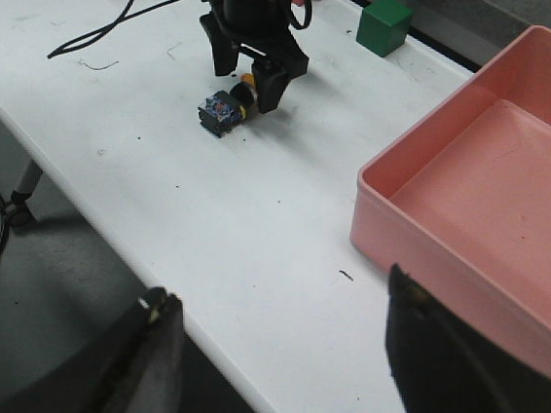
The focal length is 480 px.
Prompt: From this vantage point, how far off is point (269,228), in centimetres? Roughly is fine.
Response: Roughly 48 centimetres.

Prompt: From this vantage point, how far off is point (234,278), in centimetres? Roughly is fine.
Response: Roughly 45 centimetres.

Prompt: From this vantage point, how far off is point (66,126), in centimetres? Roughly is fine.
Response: Roughly 53 centimetres.

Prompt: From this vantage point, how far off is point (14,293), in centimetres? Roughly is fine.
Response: Roughly 118 centimetres.

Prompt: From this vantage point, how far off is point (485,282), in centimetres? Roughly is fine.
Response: Roughly 35 centimetres.

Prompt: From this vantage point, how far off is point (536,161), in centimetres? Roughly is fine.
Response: Roughly 54 centimetres.

